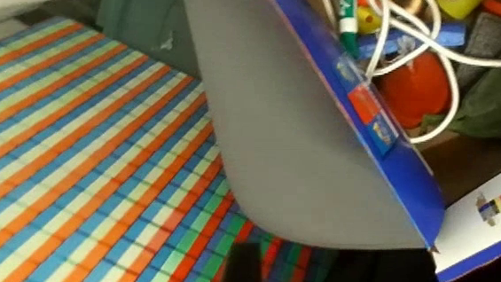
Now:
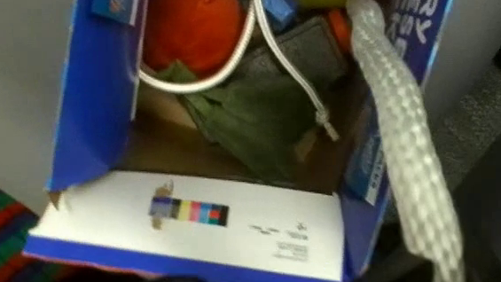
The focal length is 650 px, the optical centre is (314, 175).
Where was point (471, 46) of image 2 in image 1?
out of view
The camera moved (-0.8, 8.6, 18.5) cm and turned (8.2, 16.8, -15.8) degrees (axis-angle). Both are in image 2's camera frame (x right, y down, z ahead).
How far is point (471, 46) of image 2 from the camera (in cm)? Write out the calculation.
Same point in image 1: out of view, so can't triangulate
Depth by eye ≈ 52.9 cm
